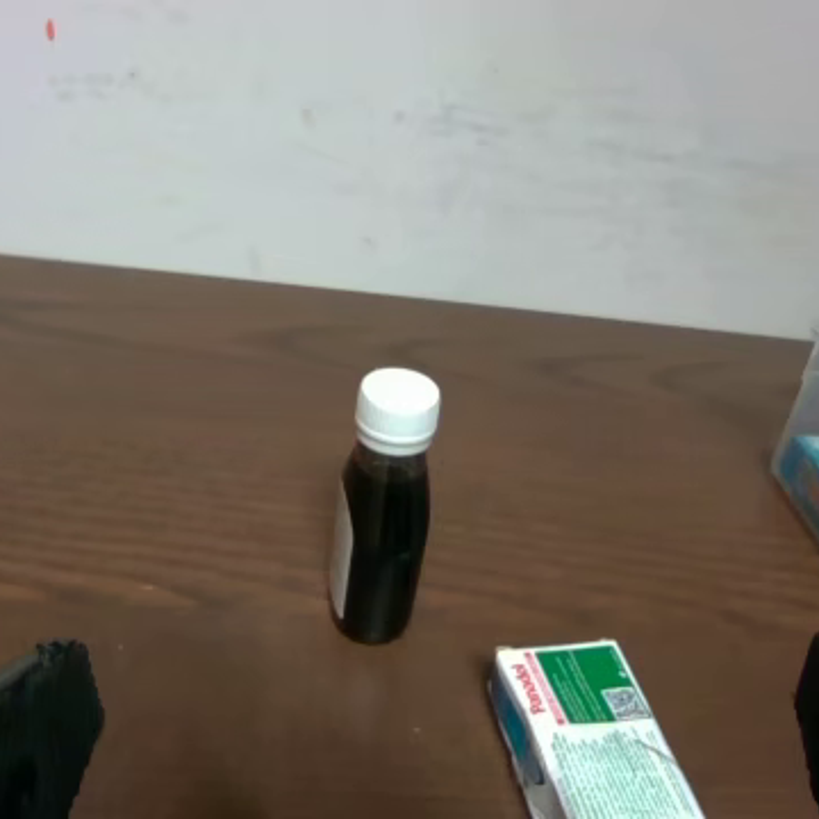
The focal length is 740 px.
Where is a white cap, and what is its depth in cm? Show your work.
Location: (396, 410)
Opposite edges: (396, 369), (396, 453)
Span in pixels = 453 − 369 = 84 px
True span ≈ 3.1 cm
Distance from the camera = focal length × true span / span in pixels = 740 × 3.1 / 84 = 27.3 cm
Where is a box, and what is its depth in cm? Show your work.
Location: (594, 763)
Opposite edges: (512, 763), (651, 714)
Span in pixels = √((651 − 512)² + (763 − 714)²) = 147 px
True span ≈ 5.2 cm
Distance from the camera = focal length × true span / span in pixels = 740 × 5.2 / 147 = 26.2 cm
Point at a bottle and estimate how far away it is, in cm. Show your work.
Location: (383, 515)
Opposite edges: (340, 500), (428, 511)
Span in pixels = √((428 − 340)² + (511 − 500)²) = 89 px
True span ≈ 3.4 cm
Distance from the camera = focal length × true span / span in pixels = 740 × 3.4 / 89 = 28.3 cm
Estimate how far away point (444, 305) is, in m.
0.623
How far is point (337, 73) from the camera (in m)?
0.531
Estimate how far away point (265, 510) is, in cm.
37.3
